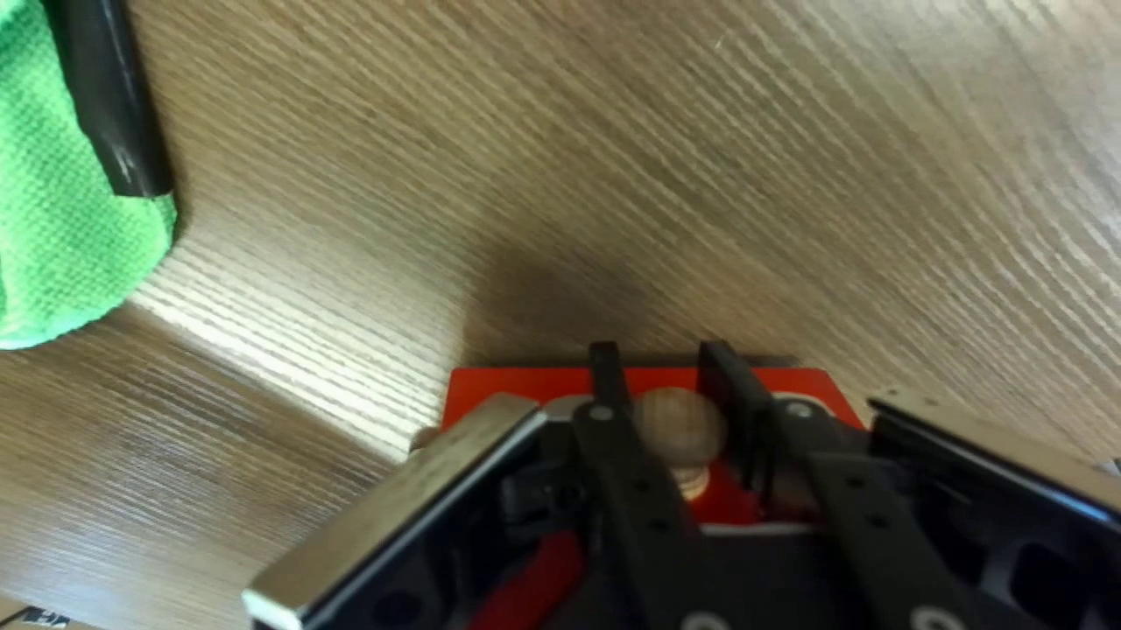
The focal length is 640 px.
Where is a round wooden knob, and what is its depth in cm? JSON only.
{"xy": [679, 427], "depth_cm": 14.5}
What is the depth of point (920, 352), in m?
0.209
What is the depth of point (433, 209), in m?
0.182
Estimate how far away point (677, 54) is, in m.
0.161
